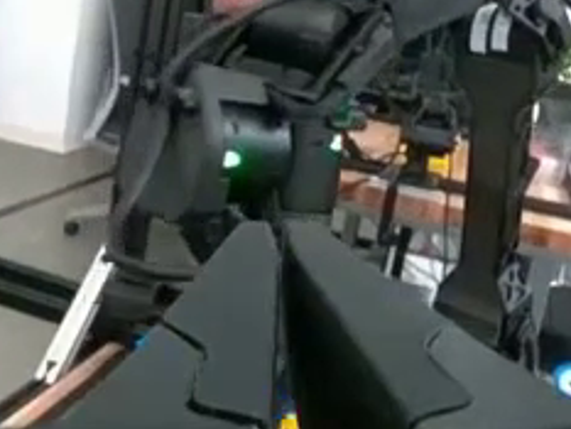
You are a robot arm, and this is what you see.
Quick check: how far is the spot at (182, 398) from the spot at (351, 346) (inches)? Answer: ~0.7 in.
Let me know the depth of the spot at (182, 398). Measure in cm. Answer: ~6.3 cm.
